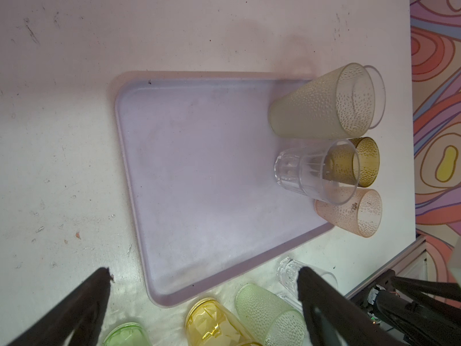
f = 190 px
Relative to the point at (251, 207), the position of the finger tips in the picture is lower.
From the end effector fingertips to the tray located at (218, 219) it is 192 millimeters.
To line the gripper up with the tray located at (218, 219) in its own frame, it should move 23 millimeters right and 101 millimeters down.
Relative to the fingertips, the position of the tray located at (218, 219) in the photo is higher.
